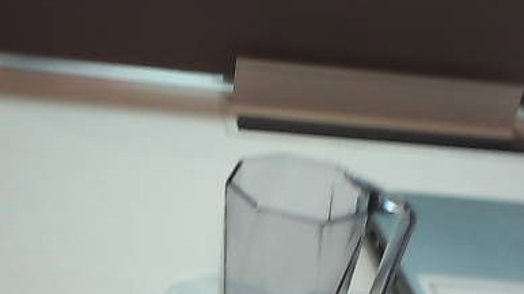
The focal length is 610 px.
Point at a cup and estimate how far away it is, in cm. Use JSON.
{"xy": [292, 286], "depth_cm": 32.0}
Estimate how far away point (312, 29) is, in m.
0.75
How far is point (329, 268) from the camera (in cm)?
31.8
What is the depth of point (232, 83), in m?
0.79
